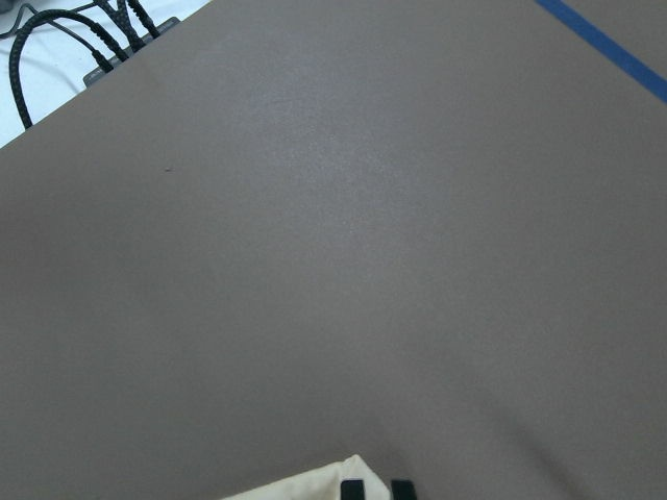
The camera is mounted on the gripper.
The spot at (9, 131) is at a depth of 41.2 centimeters.
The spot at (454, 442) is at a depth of 19.5 centimeters.
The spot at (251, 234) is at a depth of 23.7 centimeters.
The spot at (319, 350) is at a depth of 21.4 centimeters.
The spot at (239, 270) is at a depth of 23.1 centimeters.
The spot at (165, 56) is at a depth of 28.0 centimeters.
